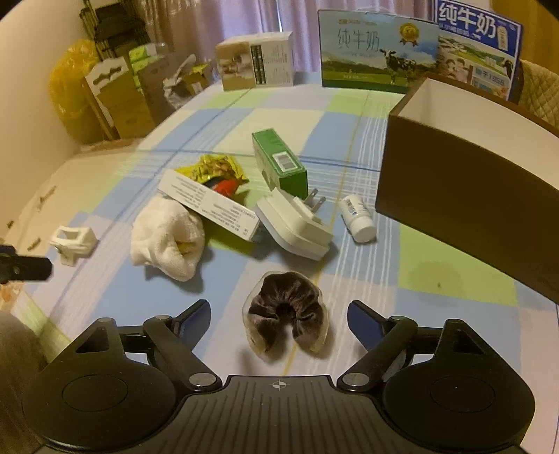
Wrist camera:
<question>If the camera rolled a full turn around its lens axis, which side of the image would the brown box near (470, 172) be on, left or right?</question>
<answer>right</answer>
<question>Would shoving the brown box near (470, 172) leftward bring it closer to the middle of the picture?</question>
<answer>yes</answer>
